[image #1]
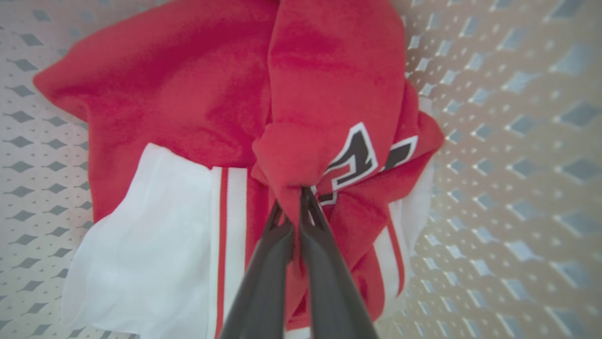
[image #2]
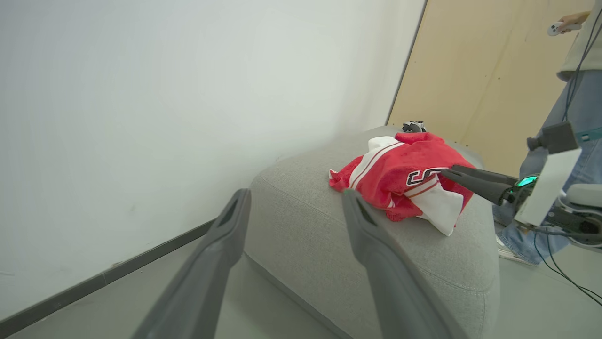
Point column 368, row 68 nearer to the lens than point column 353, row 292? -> nope
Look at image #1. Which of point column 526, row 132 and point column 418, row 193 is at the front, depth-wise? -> point column 526, row 132
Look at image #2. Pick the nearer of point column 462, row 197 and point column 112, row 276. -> point column 462, row 197
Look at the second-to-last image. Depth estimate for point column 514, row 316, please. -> roughly 7.7 cm
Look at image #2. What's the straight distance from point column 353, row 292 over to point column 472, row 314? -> roughly 19.7 cm
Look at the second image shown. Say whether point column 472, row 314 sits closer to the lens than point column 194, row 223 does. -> yep
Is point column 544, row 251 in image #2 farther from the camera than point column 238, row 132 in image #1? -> yep
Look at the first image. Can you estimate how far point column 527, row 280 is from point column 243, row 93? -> roughly 15.2 cm
